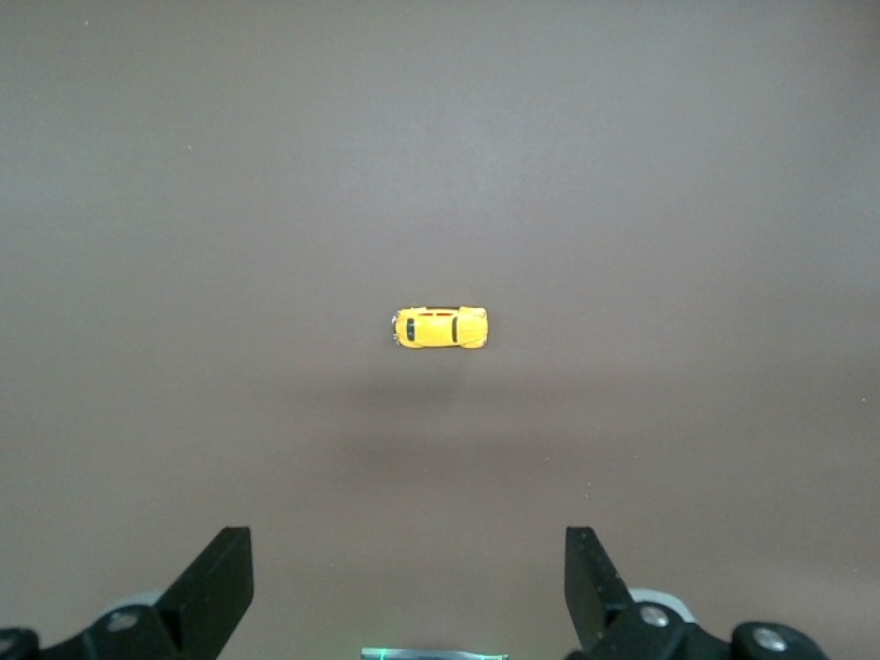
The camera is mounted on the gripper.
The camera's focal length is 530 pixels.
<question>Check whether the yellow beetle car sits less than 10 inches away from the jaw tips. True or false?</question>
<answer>False</answer>
